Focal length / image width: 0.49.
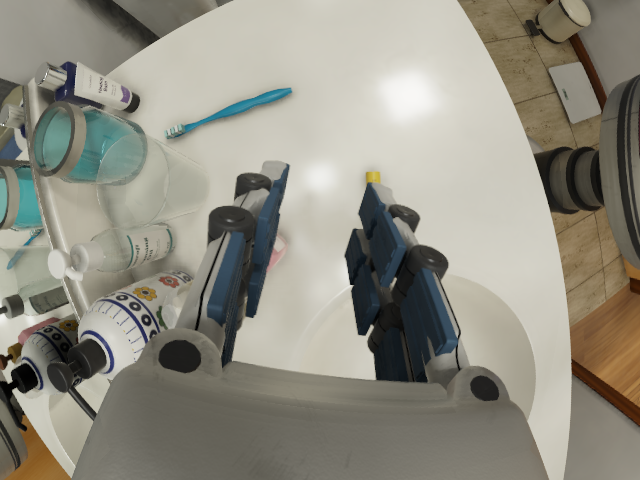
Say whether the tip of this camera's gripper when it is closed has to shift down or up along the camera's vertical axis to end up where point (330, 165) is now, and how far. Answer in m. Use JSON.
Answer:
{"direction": "up", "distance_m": 0.078}

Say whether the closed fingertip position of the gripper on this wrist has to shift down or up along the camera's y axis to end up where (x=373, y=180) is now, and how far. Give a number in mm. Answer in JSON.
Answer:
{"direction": "up", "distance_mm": 58}

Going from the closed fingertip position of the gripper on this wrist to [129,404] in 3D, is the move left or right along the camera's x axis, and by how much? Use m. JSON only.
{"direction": "left", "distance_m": 0.028}

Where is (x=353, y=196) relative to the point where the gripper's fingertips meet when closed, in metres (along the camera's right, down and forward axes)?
(0.037, -0.044, 0.188)

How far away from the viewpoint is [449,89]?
0.318 meters

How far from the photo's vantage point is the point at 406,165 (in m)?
0.331

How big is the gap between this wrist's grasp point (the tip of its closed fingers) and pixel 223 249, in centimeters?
7.4

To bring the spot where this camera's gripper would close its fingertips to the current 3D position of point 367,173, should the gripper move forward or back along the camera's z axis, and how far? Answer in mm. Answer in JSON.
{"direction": "forward", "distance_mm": 172}

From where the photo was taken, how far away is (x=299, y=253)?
34.6 cm

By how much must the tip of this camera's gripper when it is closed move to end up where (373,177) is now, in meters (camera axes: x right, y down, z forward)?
(0.057, -0.061, 0.169)

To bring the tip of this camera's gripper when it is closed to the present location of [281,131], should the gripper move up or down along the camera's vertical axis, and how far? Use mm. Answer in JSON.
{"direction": "up", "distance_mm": 117}

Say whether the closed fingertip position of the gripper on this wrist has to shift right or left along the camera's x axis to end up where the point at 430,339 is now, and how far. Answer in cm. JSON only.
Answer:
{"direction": "right", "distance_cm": 3.0}

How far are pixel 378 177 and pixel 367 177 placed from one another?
1.2 centimetres

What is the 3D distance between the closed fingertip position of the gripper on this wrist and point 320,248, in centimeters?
19.6

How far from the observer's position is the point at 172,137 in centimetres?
33.0

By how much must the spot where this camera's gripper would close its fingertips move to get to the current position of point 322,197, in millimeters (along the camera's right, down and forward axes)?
(3, -42, 189)

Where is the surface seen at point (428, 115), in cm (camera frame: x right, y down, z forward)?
(12.5, -14.3, 32.3)

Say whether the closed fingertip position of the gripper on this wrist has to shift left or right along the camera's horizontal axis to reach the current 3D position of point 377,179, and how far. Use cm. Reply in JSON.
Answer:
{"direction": "right", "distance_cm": 6.1}
